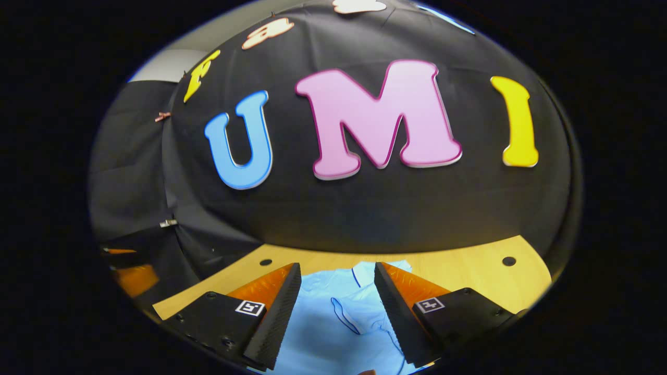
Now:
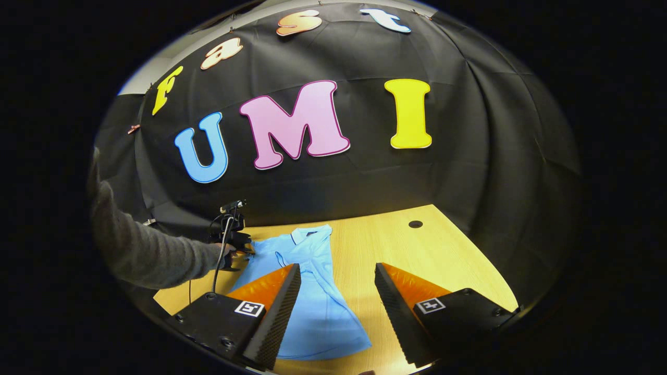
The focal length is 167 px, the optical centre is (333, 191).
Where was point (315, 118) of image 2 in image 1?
[414, 107]
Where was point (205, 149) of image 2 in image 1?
[242, 143]
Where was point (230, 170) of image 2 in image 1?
[275, 174]
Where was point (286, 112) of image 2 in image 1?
[369, 94]
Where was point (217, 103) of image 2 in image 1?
[262, 80]
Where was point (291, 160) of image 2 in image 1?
[373, 169]
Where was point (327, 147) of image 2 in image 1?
[431, 154]
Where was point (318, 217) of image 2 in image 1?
[393, 250]
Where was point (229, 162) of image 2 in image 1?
[273, 163]
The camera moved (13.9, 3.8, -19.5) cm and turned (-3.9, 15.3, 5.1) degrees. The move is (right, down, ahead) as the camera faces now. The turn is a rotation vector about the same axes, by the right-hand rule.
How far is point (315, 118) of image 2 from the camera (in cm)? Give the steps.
In image 1: (414, 107)
Lens distortion: too large to triangulate
Depth by eye ~ 50.4 cm
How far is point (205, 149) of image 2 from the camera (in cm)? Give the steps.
In image 1: (242, 143)
Lens distortion: too large to triangulate
Depth by eye ~ 51.6 cm
